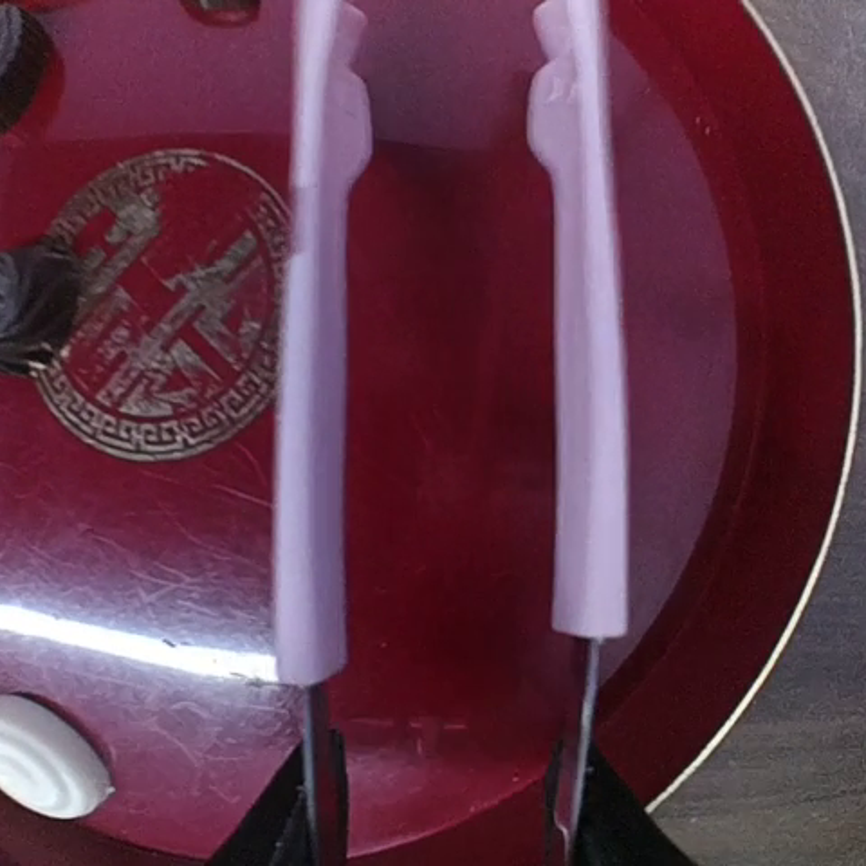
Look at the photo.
(1) How far away is the round red tray at pixel <67, 531> from the hand's fingertips?
A) 0.063 meters
B) 0.095 meters
Solution: B) 0.095 meters
(2) How much left-right adjustment before the fingers are lined up with the chocolate at pixel <18, 307>?
A) left 0.087 meters
B) right 0.087 meters
Solution: A) left 0.087 meters
(3) How far ahead of the fingertips, along the gripper's axis, is the chocolate at pixel <18, 307>?
A) 0.122 meters
B) 0.086 meters
C) 0.060 meters
D) 0.042 meters
Solution: D) 0.042 meters
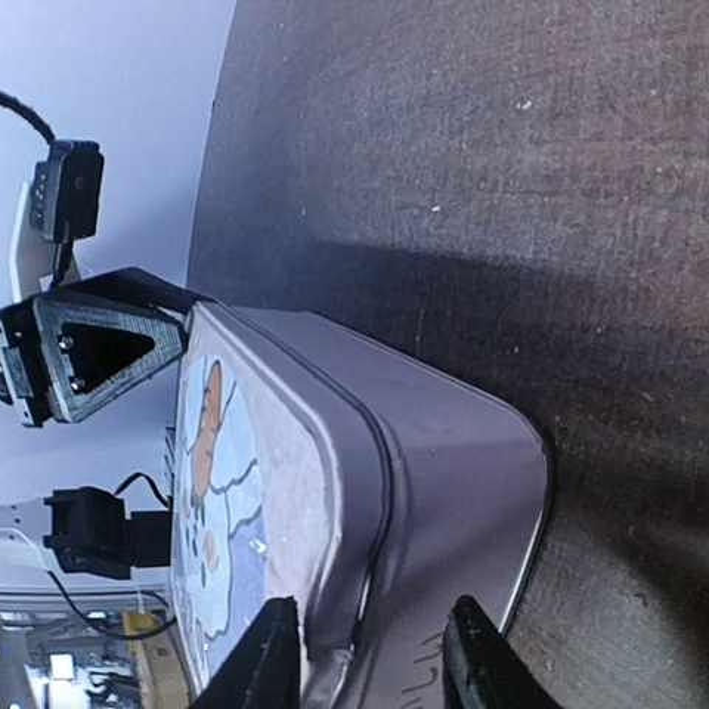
(4) How far away is the lid at pixel <284, 461> from the hand's fingertips?
A) 0.008 meters
B) 0.022 meters
C) 0.013 meters
D) 0.037 meters
Solution: D) 0.037 meters
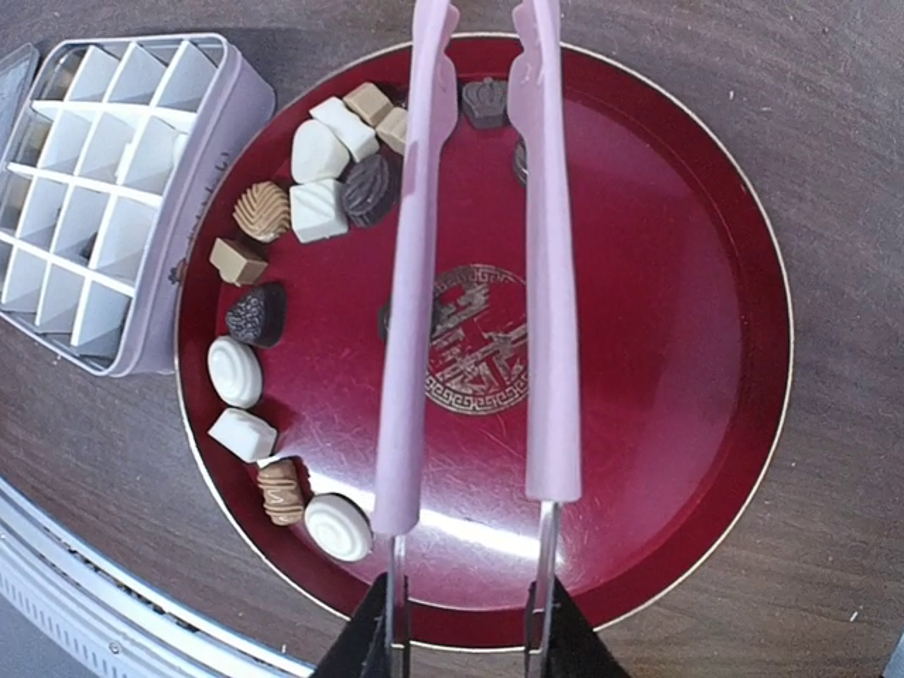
(5) How far away is the red plate at pixel <682, 293> from the hand's fingertips?
A) 0.320 meters
B) 0.182 meters
C) 0.103 meters
Solution: B) 0.182 meters
